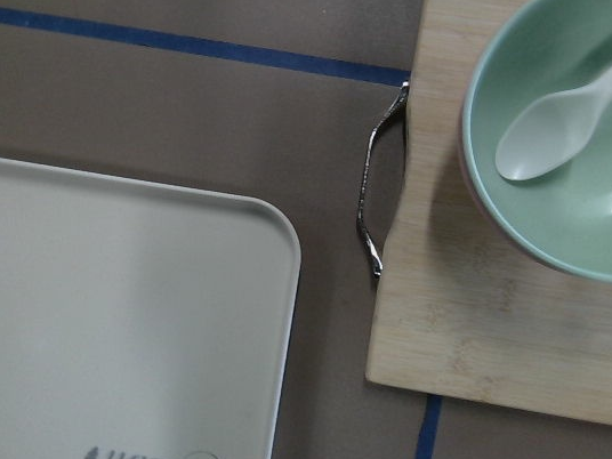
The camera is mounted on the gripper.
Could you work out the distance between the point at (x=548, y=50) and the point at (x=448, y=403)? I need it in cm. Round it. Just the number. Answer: 20
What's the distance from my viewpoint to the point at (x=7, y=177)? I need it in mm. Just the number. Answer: 333
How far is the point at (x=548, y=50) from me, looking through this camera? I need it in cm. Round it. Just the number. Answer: 25
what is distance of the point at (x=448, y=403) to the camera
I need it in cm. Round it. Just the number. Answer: 31
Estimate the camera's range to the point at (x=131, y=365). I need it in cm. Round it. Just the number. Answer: 33
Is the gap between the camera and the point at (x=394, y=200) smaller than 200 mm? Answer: no
